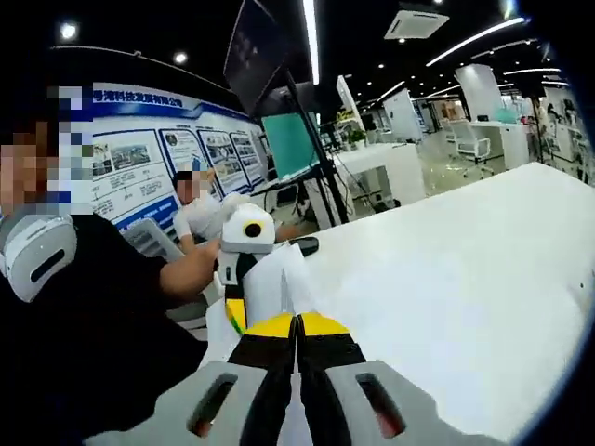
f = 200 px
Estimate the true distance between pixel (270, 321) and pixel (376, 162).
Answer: roughly 73 inches
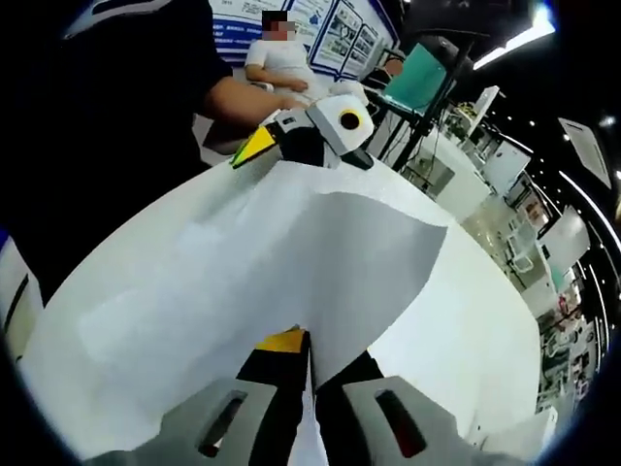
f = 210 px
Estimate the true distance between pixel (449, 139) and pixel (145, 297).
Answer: roughly 129 inches
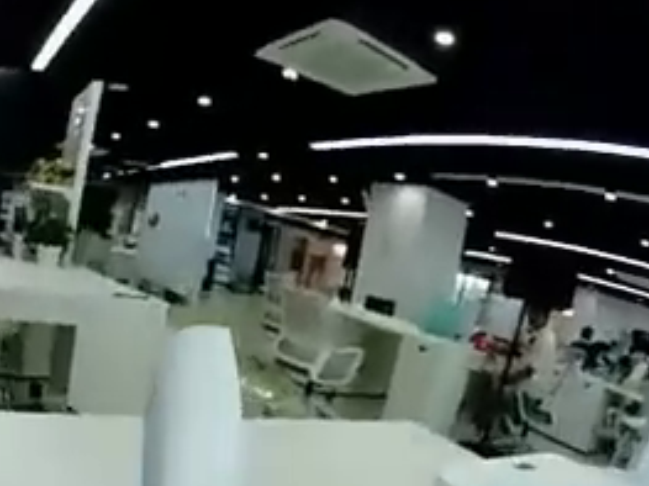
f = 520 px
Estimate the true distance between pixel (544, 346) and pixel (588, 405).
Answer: roughly 44 inches
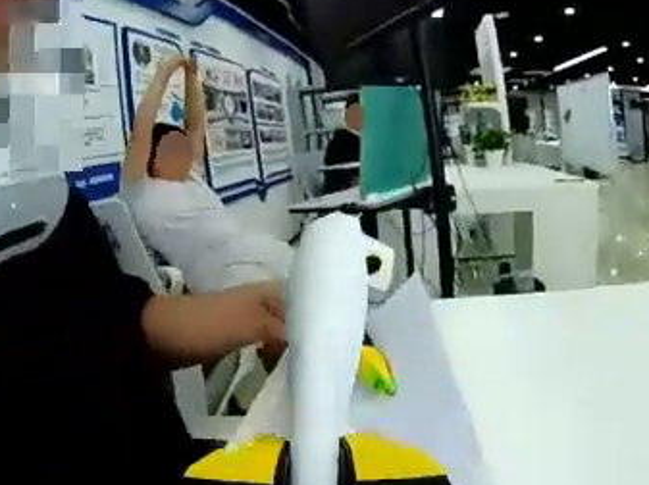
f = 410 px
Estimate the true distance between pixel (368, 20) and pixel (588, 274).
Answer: roughly 68 inches
